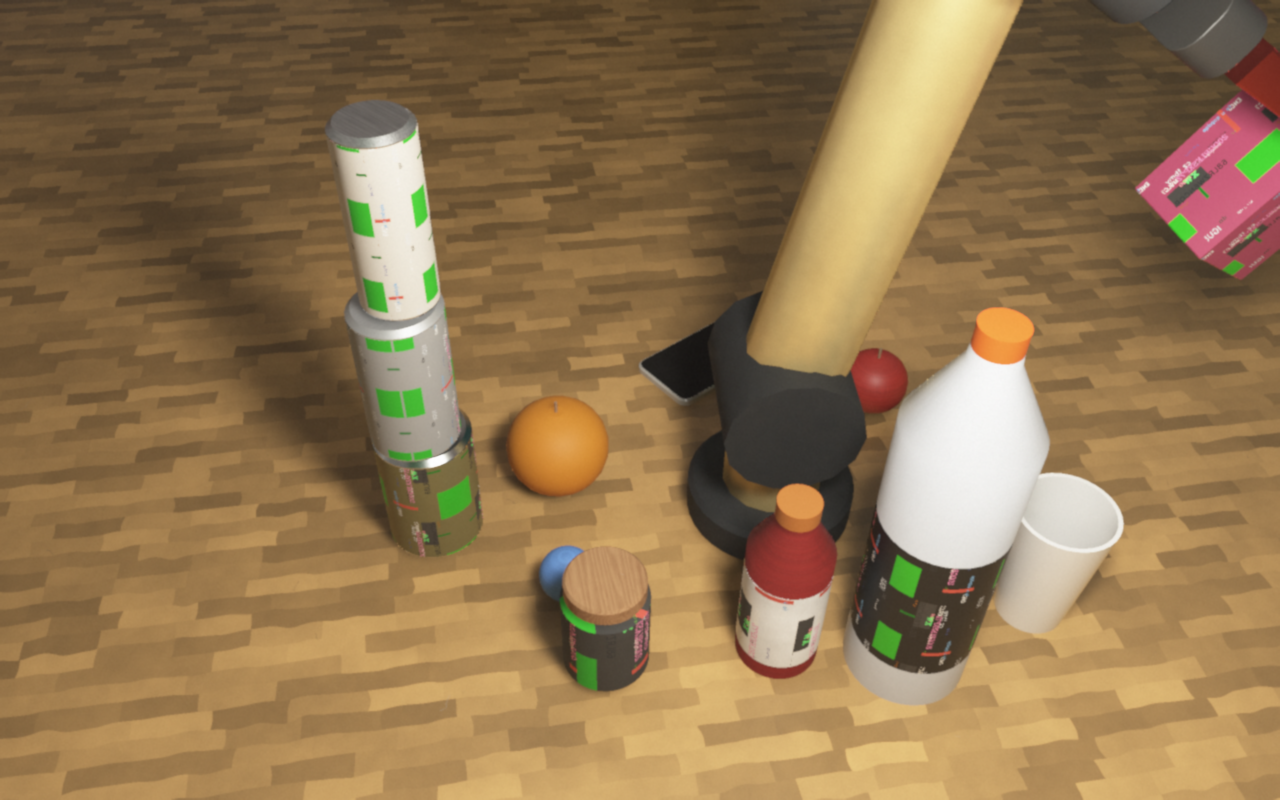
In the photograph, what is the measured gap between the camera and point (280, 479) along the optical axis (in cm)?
92.1

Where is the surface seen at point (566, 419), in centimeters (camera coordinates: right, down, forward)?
(-5.9, 1.6, 87.0)

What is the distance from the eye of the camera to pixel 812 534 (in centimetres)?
70.6

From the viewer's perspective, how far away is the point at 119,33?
153.9 centimetres

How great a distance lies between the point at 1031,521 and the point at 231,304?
779mm

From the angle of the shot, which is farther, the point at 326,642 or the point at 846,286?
the point at 326,642

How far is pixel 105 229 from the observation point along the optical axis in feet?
3.893

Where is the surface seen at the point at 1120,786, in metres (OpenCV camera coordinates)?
(0.322, 0.259, 0.730)

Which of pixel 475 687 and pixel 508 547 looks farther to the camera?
pixel 508 547

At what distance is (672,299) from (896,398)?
0.866 feet

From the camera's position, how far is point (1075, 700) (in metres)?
0.777

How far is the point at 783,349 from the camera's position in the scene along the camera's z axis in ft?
2.471

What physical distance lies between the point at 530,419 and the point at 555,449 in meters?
0.034

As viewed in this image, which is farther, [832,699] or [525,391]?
[525,391]

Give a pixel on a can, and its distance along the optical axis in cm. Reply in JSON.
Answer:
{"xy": [434, 498], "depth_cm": 81.2}

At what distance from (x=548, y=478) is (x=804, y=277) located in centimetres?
27.6

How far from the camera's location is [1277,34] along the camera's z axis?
62.74 inches

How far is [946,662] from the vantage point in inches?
29.09
